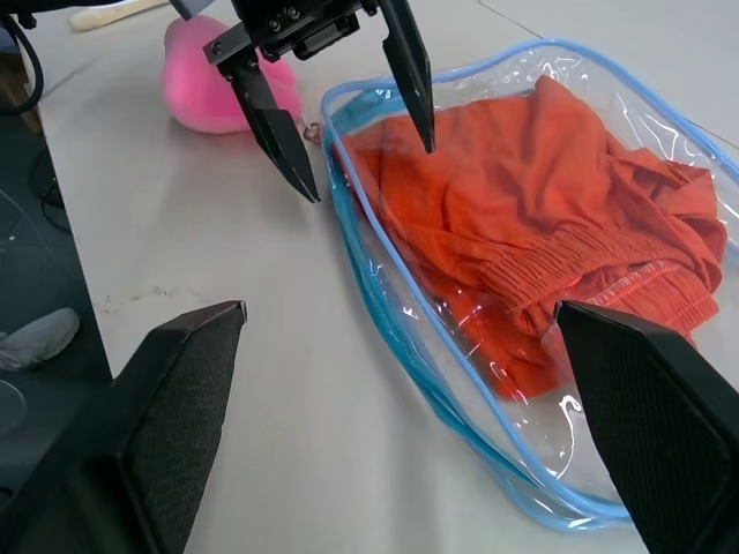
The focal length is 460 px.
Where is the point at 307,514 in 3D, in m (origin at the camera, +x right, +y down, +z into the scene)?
(-0.023, 0.095, 0.181)

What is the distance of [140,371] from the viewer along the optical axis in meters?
0.07

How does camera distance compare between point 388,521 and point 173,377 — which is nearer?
point 173,377

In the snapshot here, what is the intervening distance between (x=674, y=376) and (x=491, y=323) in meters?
0.15

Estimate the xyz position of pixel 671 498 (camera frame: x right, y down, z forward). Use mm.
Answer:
(43, 31, 64)

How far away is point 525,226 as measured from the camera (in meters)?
0.23

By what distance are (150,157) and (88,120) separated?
0.08 m

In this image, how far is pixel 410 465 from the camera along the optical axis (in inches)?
7.47

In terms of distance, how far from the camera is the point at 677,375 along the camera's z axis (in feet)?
0.21

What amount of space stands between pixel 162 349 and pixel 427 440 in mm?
150

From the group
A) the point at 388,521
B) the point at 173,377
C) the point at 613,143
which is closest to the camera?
the point at 173,377

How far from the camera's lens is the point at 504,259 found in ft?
0.71

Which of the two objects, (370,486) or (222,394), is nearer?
(222,394)

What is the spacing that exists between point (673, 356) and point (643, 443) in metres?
0.01

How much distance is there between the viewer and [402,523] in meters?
0.18

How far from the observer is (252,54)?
0.22 meters

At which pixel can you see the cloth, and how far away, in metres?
(520, 208), 0.239 metres

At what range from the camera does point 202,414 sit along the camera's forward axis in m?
0.08
